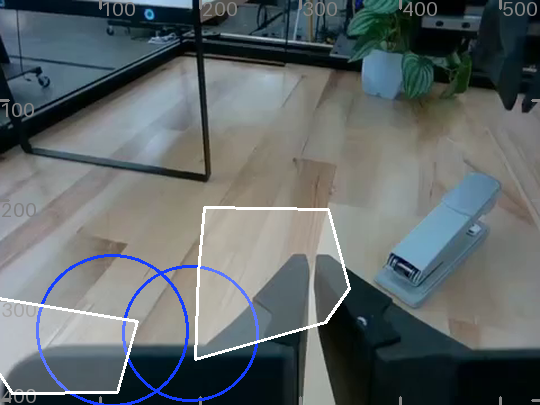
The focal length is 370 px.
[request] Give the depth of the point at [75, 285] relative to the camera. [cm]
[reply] 24.7 centimetres
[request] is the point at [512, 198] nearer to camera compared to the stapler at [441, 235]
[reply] nope
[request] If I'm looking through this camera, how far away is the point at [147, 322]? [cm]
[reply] 22.5 centimetres
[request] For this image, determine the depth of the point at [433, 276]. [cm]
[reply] 25.5 centimetres
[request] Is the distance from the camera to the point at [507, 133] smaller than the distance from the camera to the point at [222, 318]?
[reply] nope
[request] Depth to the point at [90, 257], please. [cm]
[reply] 26.8 centimetres
